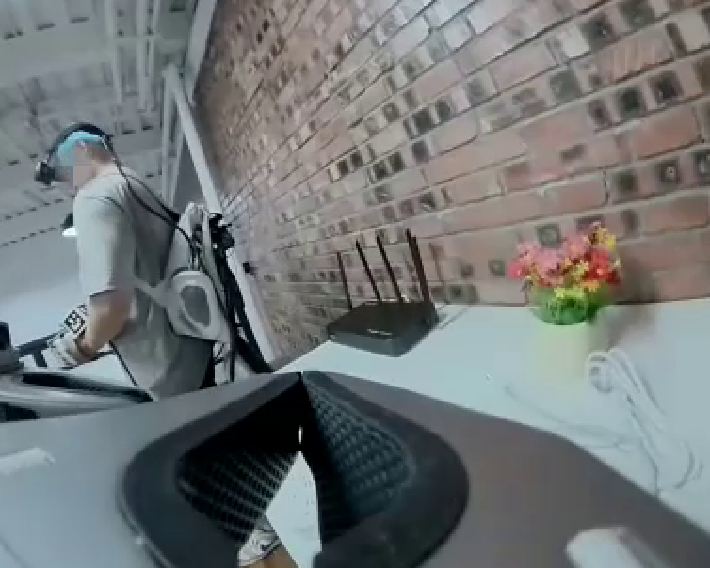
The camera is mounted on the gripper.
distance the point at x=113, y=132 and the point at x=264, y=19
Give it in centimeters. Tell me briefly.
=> Roughly 290.6 centimetres.
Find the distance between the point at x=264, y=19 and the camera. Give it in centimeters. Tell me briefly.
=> 73.7 centimetres from the camera.
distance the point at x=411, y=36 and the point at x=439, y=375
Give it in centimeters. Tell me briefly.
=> Roughly 68.6 centimetres in a straight line.
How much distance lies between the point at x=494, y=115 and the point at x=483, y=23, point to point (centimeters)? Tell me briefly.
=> Best guess: 17.6 centimetres.
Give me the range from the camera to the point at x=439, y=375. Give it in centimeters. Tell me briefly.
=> 49.4 centimetres.
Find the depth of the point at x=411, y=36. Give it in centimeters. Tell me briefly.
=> Maybe 47.7 centimetres.
